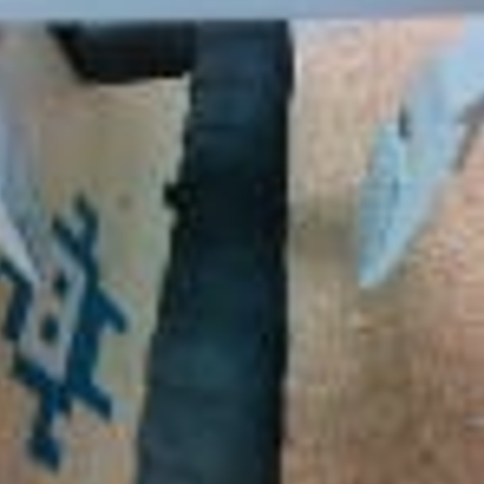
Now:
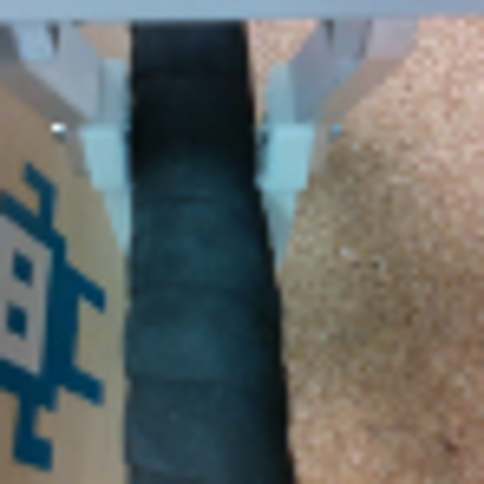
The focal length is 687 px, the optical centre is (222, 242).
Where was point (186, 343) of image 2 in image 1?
[202, 359]
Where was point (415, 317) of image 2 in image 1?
[411, 387]
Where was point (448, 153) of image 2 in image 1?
[461, 240]
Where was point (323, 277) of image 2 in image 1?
[329, 338]
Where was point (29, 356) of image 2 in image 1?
[55, 364]
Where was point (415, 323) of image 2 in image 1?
[410, 392]
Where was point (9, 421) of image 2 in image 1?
[30, 419]
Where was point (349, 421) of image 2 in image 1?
[337, 477]
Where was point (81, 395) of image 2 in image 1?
[94, 409]
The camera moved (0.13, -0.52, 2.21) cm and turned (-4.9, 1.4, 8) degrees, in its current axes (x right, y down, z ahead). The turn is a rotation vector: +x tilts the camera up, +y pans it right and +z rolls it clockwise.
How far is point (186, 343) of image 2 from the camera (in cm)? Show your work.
Match in image 1: (202, 359)
Lens distortion: small
Without the rotation = (202, 359) rotated by (4.9, -1.4, -8) degrees = (198, 302)
Shift in y = 302 − 343 = -41 px
Pixels from centre = 302 − 242 = 60 px
Depth = (focal length × move down − pixels from centre × move ahead) / shift = (687 × (-0.52) − 60 × 2.21) / (-41) = (-357.24 − 132.6) / (-41) = -489.84 / (-41) = 11.9 cm
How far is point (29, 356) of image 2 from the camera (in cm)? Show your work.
Match in image 1: (55, 364)
Lens distortion: small
Without the rotation = (55, 364) rotated by (4.9, -1.4, -8) degrees = (54, 328)
Shift in y = 328 − 356 = -28 px
Pixels from centre = 328 − 242 = 86 px
Depth = (focal length × move down − pixels from centre × move ahead) / shift = (687 × (-0.52) − 86 × 2.21) / (-28) = (-357.24 − 190.06) / (-28) = -547.3 / (-28) = 19.5 cm
